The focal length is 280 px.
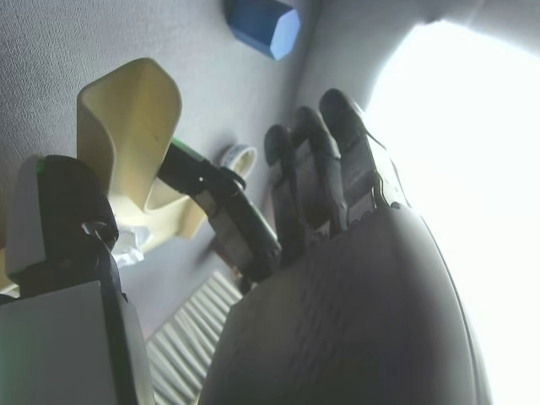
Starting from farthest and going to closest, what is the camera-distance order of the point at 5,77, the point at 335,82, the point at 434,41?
1. the point at 335,82
2. the point at 434,41
3. the point at 5,77

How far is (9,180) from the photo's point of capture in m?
0.123

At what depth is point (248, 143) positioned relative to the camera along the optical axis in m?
0.301

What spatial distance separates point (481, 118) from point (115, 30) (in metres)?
0.271

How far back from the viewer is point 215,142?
9.77 inches

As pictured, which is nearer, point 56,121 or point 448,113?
point 56,121

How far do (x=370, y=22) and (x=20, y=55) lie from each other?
0.843 ft

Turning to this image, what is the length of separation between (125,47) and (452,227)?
33.6cm

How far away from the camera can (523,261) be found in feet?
0.962

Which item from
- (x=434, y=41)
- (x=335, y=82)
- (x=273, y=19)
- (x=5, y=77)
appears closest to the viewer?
(x=5, y=77)

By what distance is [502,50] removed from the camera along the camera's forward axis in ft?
0.663

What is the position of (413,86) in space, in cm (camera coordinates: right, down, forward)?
(11.5, -11.9, 25.6)

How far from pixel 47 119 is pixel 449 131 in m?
0.296

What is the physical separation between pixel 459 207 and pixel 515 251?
0.241 ft

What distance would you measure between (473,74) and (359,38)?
0.353ft

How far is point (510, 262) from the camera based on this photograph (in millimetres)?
301

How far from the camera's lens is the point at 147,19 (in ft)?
0.450

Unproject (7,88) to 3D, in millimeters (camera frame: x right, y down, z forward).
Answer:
(-110, -50, 105)

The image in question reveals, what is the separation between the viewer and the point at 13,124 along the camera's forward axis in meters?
0.113

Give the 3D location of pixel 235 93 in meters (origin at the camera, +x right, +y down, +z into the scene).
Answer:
(-0.045, -0.103, 0.234)

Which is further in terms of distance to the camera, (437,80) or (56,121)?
(437,80)

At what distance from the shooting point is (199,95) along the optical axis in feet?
0.653

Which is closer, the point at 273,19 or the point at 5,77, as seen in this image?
the point at 5,77
